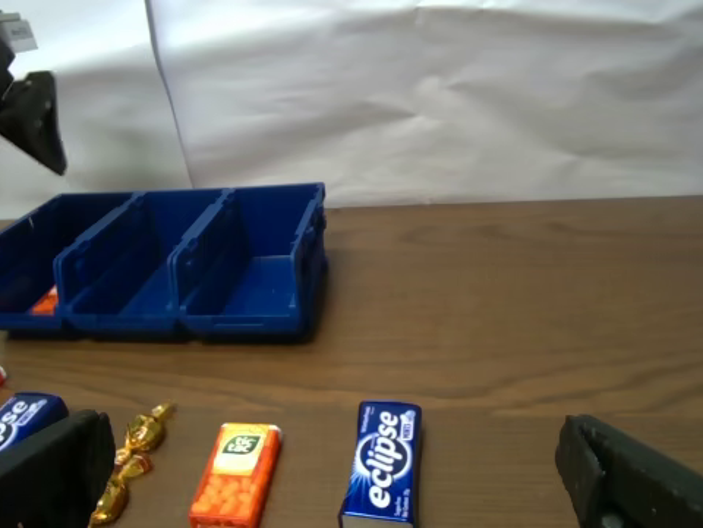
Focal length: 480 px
Relative to the jaws, the side-to-side position of the blue pack is 2.2 cm right.
The along-axis distance from the fingertips to the blue pack works out to 10.7 cm.
In the camera picture, the vertical way to aim at the blue pack is down.
